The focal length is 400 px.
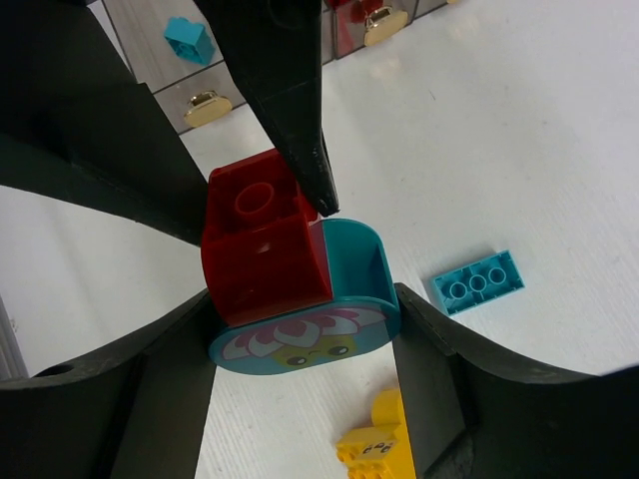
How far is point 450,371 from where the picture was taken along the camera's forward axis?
0.08 meters

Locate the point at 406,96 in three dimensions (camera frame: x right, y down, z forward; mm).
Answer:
(75, -129, 347)

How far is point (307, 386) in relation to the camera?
1.047 feet

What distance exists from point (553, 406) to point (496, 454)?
0.02 meters

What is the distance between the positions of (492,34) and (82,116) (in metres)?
0.37

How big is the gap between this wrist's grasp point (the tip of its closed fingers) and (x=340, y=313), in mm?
35

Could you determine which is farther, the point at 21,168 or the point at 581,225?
the point at 581,225

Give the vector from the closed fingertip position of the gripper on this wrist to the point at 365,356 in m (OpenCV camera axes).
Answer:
(0.041, 0.073, 0.170)

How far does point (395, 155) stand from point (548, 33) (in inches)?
6.97

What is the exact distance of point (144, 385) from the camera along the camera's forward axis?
3.16 inches

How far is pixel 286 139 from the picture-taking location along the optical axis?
89mm

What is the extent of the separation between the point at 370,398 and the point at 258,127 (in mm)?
250

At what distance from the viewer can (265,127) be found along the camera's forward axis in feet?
0.28

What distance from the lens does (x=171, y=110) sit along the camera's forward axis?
1.025ft

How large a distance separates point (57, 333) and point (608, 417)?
0.40m

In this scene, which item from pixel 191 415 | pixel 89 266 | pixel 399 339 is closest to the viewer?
pixel 191 415

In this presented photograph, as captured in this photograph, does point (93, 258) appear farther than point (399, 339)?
Yes

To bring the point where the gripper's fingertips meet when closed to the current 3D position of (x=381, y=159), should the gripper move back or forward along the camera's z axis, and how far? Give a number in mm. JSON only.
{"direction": "forward", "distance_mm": 192}

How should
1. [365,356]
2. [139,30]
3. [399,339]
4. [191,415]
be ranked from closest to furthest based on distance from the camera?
[191,415] → [399,339] → [365,356] → [139,30]

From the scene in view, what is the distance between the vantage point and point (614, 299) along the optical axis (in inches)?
12.32

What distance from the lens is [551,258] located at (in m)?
0.32

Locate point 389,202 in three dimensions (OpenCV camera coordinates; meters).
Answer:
(0.058, -0.034, 0.335)

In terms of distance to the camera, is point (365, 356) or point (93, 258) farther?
point (93, 258)

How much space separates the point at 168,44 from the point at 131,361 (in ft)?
1.22

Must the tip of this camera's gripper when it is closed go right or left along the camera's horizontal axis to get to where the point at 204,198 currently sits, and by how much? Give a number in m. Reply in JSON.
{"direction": "left", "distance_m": 0.031}

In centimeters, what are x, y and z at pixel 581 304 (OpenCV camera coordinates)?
(20.9, 5.0, 31.4)

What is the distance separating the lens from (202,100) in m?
0.31
